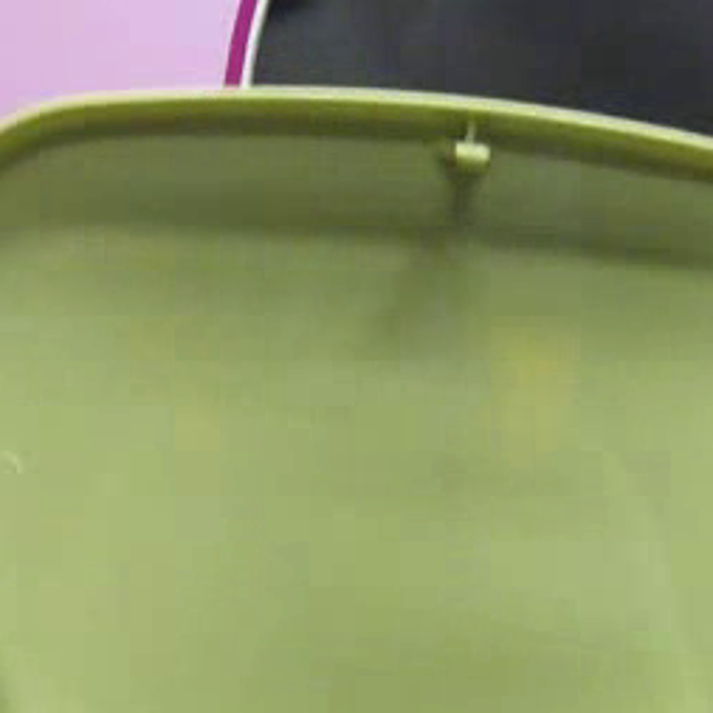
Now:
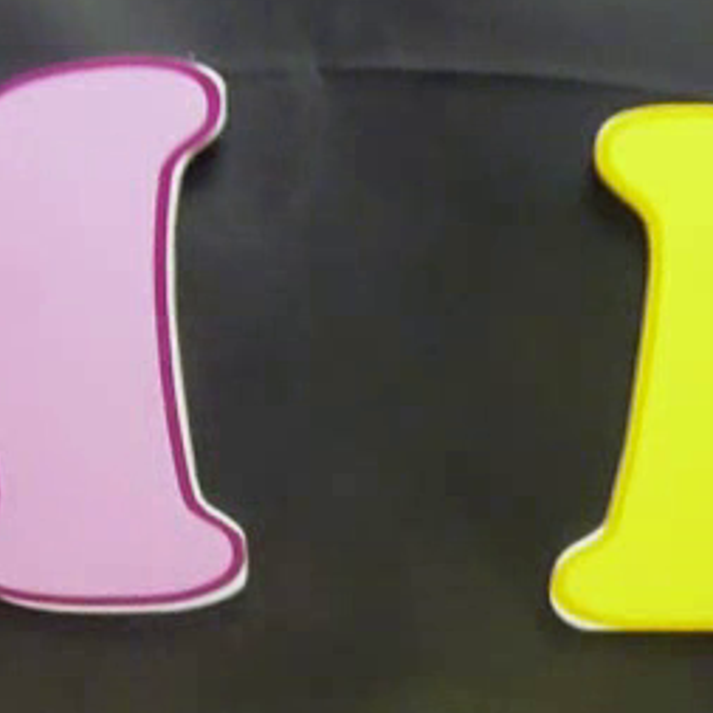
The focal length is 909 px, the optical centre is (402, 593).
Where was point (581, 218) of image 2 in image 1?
out of view
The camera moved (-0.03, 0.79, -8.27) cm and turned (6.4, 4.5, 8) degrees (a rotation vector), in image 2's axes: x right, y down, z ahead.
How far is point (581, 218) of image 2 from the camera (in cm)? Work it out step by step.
Match in image 1: out of view, so can't triangulate
Estimated depth ≈ 37.8 cm
